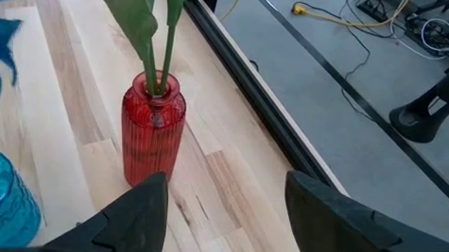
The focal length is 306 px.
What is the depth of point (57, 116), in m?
0.353
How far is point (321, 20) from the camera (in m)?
2.408
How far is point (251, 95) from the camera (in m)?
0.414
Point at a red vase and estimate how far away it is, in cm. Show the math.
Position in the image: (154, 142)
Endpoints: (122, 129), (183, 129)
Apparent size = 183 - 122 = 61 px
Physical size ≈ 5.0 cm
Depth = focal length * physical size / apparent size = 306 * 5.0 / 61 = 25.1 cm
